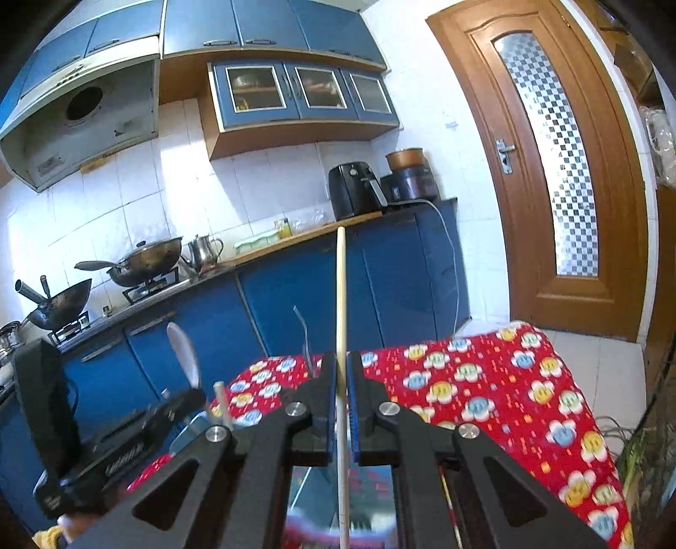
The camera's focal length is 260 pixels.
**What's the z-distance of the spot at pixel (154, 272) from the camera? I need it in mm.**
727 mm or so.

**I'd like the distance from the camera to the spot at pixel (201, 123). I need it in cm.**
Roughly 97.4 cm from the viewpoint.

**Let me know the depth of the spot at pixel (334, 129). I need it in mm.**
1199 mm, roughly.

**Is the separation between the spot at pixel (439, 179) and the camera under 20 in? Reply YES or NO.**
NO

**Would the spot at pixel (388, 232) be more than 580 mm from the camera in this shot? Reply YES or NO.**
YES

